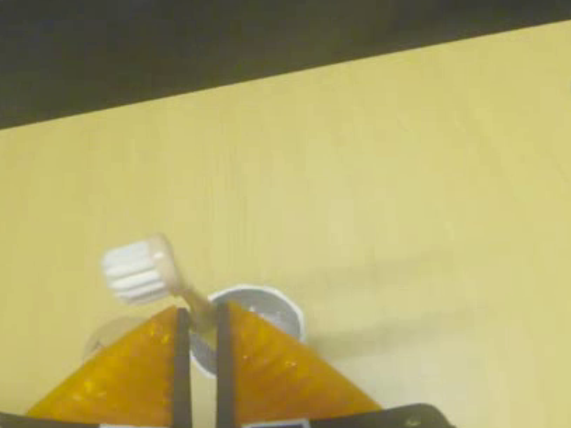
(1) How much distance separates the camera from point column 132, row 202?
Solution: around 46.0 cm
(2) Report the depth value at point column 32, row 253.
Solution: around 42.0 cm
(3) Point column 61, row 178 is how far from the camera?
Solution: around 48.1 cm
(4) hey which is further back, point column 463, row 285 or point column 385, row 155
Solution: point column 385, row 155
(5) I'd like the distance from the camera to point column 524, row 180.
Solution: around 40.8 cm
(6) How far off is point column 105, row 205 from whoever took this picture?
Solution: around 45.6 cm
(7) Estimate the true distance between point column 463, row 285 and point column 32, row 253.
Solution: around 40.6 cm
